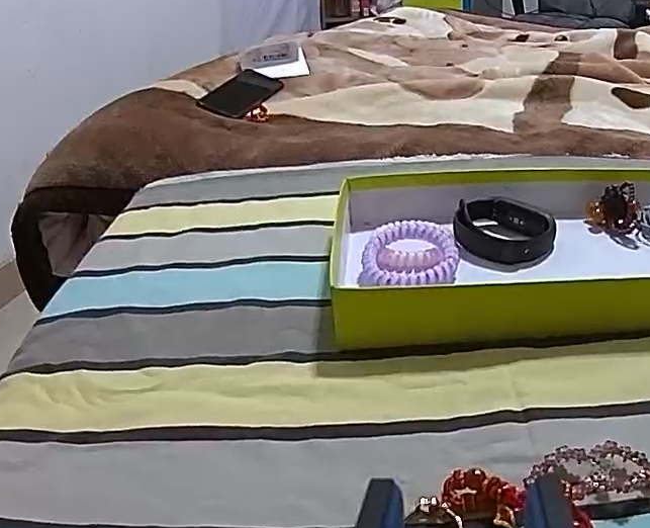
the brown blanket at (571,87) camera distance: 945 millimeters
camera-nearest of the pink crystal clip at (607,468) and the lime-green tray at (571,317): the pink crystal clip
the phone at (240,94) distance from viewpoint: 981 millimeters
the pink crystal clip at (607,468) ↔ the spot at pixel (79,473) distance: 212 millimeters
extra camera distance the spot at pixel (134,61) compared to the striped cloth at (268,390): 1526 millimeters
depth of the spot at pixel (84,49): 1617 millimeters
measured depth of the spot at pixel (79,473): 239 millimeters
